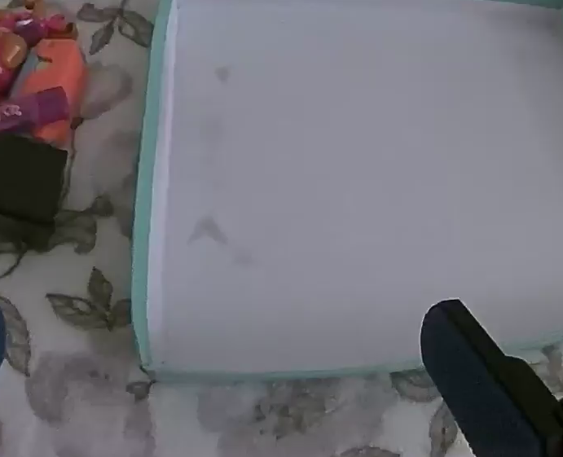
Which is the more distant of the point at (437, 164) and the point at (296, 310)?
Options: the point at (437, 164) | the point at (296, 310)

the point at (437, 164)

Estimate, in the real 3D scene, the distance from the point at (296, 310) to the point at (437, 164).
Options: 11.0 cm | 5.3 cm

11.0 cm

What's the z-distance of the point at (504, 434) from the camera?
Options: 7.3 cm | 16.0 cm | 1.5 cm | 3.3 cm

7.3 cm

Say the depth of the point at (23, 174).
Options: 20.3 cm | 6.6 cm | 3.8 cm | 11.6 cm

20.3 cm

The point at (42, 258) — depth?
Options: 12.3 cm | 39.0 cm | 6.9 cm | 21.9 cm

21.9 cm

